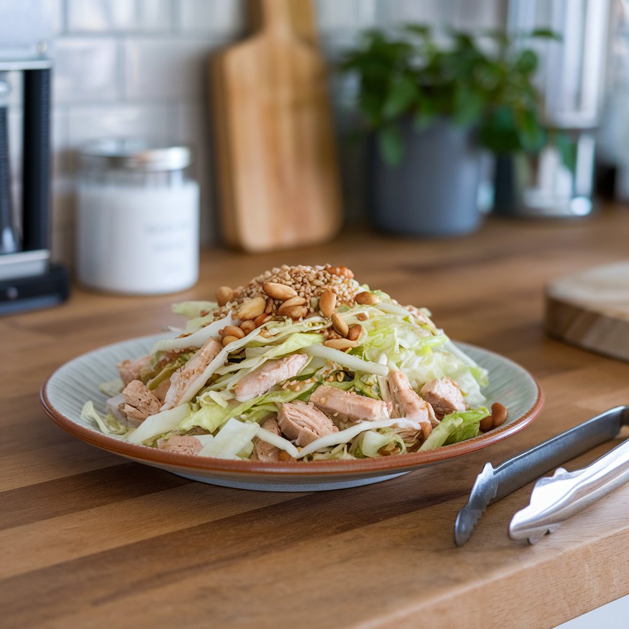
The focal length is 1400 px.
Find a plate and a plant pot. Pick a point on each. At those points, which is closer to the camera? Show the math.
Plate: at (275, 474), depth ≈ 72.3 cm
Plant pot: at (427, 182), depth ≈ 145.2 cm
Compare the depths: 72.3 < 145.2
Answer: plate
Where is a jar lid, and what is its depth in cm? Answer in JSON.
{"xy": [135, 155], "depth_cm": 114.7}
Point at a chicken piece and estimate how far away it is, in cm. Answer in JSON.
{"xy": [348, 405], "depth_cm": 77.4}
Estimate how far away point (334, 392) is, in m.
0.78
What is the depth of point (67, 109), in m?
1.27
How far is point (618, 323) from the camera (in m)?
1.03
